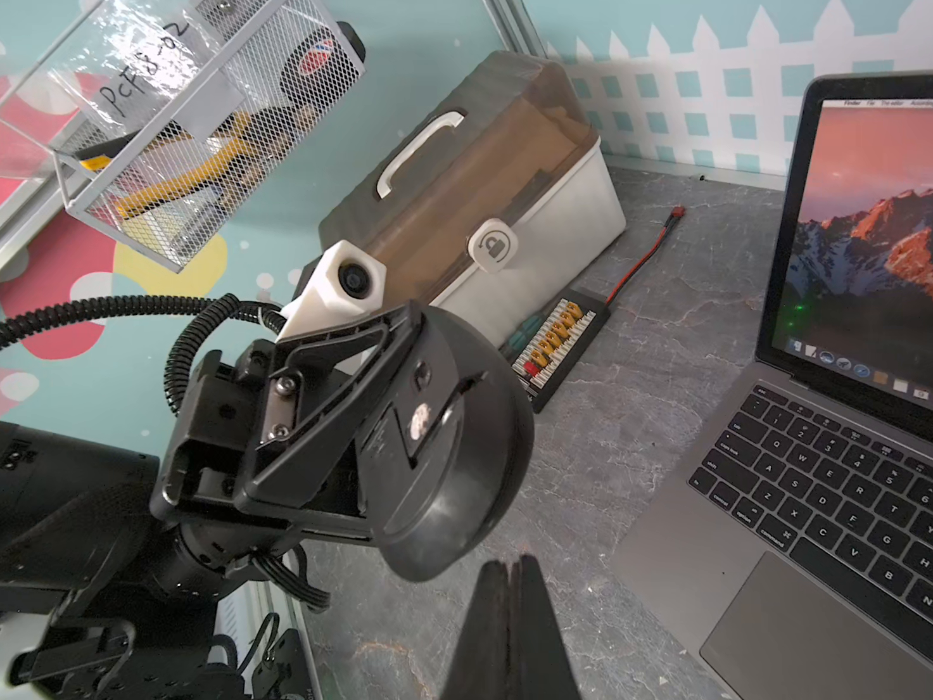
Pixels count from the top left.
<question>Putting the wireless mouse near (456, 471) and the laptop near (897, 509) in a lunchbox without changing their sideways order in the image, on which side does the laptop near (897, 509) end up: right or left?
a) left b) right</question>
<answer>b)</answer>
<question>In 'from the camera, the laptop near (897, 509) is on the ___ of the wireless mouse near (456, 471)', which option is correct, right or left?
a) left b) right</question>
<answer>b)</answer>
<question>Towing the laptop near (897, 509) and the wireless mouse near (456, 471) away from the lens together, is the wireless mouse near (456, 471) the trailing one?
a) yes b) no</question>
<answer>a)</answer>
